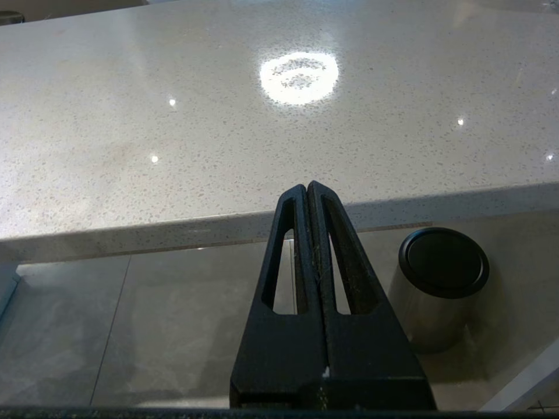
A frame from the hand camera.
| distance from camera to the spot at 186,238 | 0.363 metres |
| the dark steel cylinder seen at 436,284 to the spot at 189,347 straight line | 0.723 metres |
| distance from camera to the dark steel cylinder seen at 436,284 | 0.849 metres |
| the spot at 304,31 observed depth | 0.586 metres |
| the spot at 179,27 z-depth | 0.657 metres |
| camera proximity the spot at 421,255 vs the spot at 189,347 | the spot at 421,255 |
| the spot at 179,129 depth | 0.448 metres |
